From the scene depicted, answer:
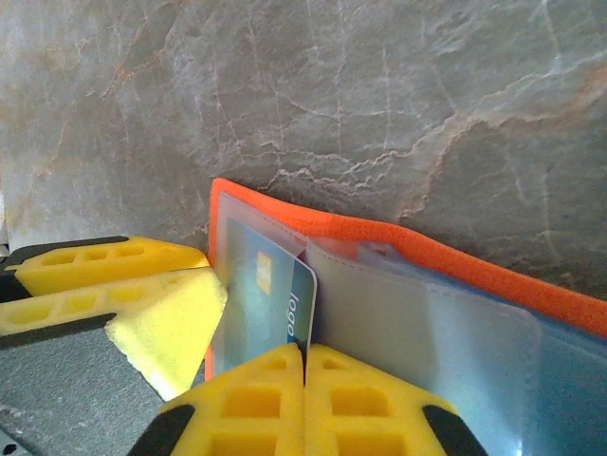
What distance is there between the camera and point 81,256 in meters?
0.135

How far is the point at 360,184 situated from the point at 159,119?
107 millimetres

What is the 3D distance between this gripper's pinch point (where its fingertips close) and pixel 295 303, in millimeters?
16

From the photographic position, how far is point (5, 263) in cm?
12.8

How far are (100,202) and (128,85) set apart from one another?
0.079 m

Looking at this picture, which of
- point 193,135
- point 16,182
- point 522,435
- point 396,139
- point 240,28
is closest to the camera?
point 522,435

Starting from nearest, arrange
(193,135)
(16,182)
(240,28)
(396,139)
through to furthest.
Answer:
1. (396,139)
2. (240,28)
3. (193,135)
4. (16,182)

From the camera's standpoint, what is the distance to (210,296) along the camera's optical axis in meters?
0.121

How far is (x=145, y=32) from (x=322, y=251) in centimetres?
13.6

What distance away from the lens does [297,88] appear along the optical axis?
0.346 feet

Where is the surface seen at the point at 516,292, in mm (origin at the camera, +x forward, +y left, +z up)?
(68, -39, -12)

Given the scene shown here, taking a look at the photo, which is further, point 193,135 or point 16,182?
point 16,182

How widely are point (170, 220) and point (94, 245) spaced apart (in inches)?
1.27

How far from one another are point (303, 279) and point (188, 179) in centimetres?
8.3

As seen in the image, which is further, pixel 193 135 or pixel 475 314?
pixel 193 135

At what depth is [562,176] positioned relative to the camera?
0.216 ft

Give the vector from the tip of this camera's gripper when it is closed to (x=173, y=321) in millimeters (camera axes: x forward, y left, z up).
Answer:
(14, 39, 7)

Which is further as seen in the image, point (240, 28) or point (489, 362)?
point (240, 28)

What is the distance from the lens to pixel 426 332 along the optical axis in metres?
0.071

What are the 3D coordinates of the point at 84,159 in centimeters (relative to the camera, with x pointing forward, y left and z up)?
(22.7, 13.7, 4.1)

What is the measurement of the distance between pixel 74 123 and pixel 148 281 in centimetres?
17.4

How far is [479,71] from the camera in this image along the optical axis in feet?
0.240

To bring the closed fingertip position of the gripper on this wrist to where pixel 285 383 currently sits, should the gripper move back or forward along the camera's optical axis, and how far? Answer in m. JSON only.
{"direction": "back", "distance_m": 0.022}

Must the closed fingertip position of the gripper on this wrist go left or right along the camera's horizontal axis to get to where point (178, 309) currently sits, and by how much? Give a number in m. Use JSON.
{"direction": "left", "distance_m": 0.038}

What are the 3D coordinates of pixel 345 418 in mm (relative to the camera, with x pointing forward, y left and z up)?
(60, -6, -32)

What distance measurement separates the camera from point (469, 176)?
0.252 feet

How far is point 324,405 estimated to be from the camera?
6.4 centimetres
